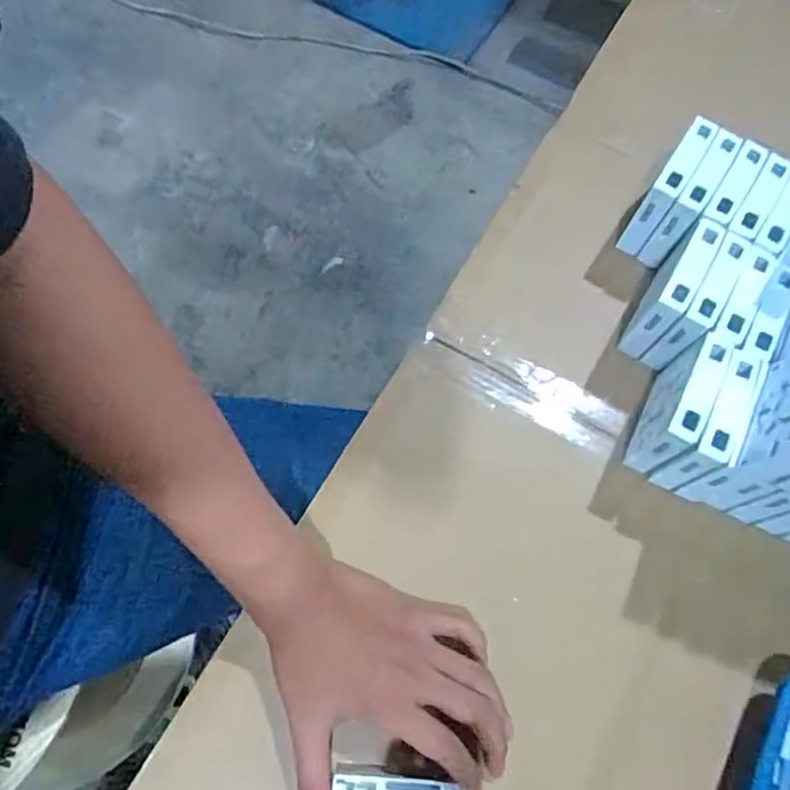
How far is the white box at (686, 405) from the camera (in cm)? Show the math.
Opposite edges: (708, 334), (649, 474)
True span ~ 11.6 cm
Apparent span = sqrt((708 - 649)**2 + (474 - 334)**2) = 152 px
Focal length ~ 650 px
Depth = focal length * true span / apparent span = 650 * 11.6 / 152 = 49.6 cm
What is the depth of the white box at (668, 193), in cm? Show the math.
Opposite edges: (711, 121), (624, 253)
True span ~ 13.8 cm
Apparent span = sqrt((711 - 624)**2 + (253 - 121)**2) = 158 px
Depth = focal length * true span / apparent span = 650 * 13.8 / 158 = 56.8 cm
